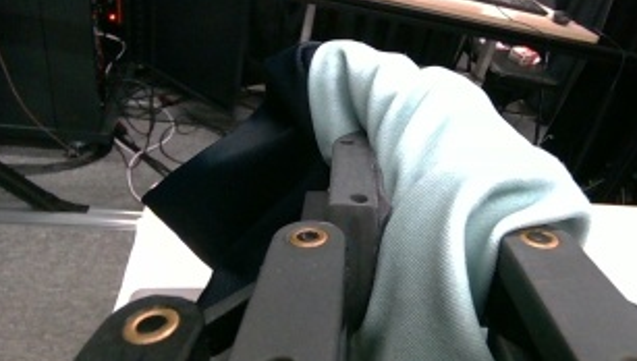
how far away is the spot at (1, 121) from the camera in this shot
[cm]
About 146.3 centimetres
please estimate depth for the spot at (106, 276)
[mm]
About 1237 millimetres
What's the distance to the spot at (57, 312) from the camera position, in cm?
About 113.4 centimetres
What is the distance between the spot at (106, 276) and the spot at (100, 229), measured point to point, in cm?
About 18.5 centimetres
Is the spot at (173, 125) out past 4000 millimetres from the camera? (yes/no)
No
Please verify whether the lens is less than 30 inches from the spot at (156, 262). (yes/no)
Yes
